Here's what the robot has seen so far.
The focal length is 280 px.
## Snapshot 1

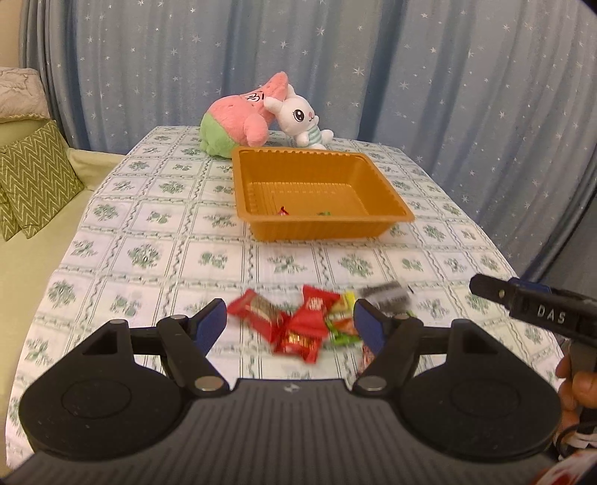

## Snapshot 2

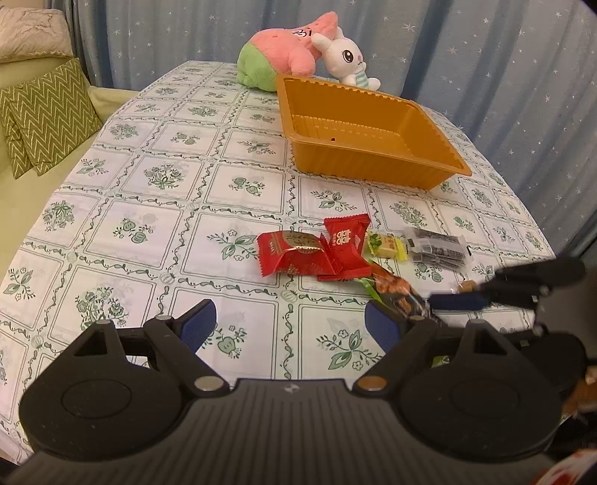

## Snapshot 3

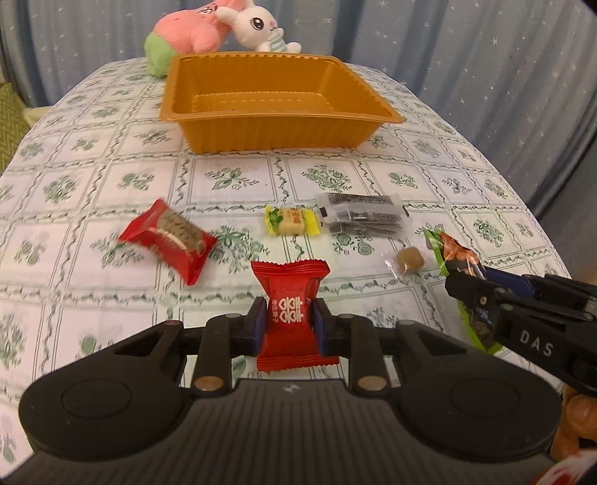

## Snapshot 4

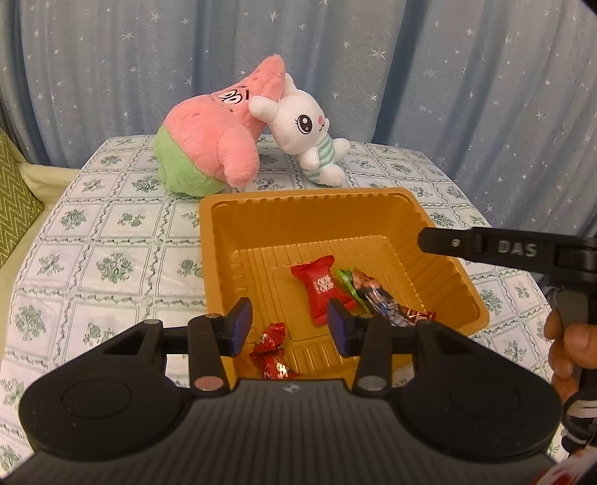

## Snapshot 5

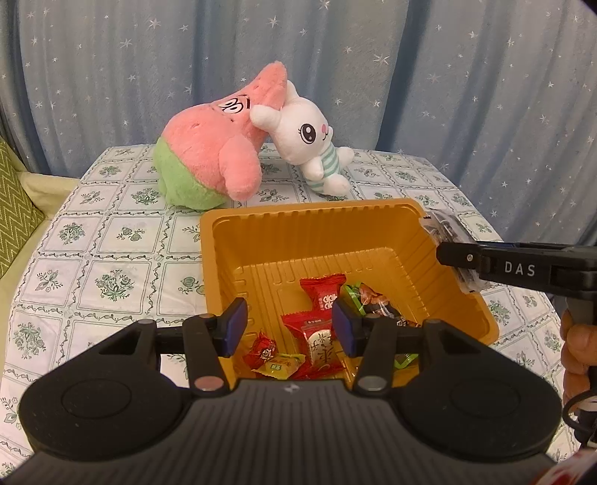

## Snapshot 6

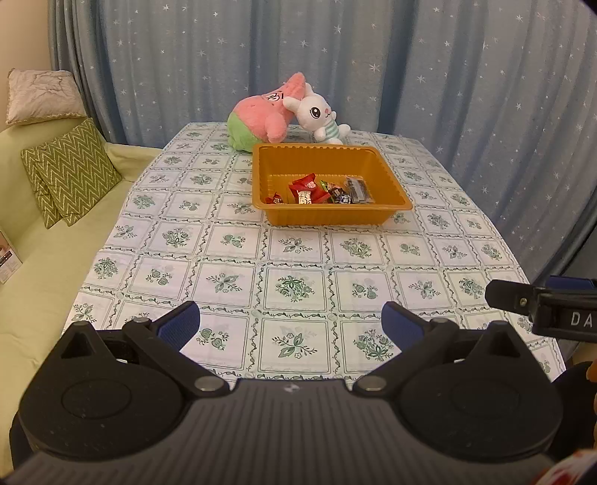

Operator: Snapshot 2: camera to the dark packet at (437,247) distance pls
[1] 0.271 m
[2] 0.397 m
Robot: [1] 0.271 m
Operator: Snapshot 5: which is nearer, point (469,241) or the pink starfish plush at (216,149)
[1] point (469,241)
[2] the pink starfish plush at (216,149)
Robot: [1] point (469,241)
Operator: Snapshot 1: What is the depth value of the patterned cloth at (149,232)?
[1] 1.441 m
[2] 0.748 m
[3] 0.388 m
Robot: [3] 0.388 m
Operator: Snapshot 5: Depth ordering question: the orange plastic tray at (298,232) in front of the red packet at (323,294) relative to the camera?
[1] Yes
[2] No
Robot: [2] No
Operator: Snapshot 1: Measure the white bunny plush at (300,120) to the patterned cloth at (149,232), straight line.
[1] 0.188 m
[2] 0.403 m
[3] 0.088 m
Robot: [2] 0.403 m
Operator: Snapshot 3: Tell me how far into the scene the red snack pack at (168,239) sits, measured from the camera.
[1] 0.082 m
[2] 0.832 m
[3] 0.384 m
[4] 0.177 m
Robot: [4] 0.177 m
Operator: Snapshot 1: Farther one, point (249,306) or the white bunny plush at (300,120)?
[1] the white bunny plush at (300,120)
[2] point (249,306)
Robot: [1] the white bunny plush at (300,120)
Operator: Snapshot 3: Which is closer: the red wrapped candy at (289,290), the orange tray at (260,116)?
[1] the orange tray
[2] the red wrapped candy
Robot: [2] the red wrapped candy
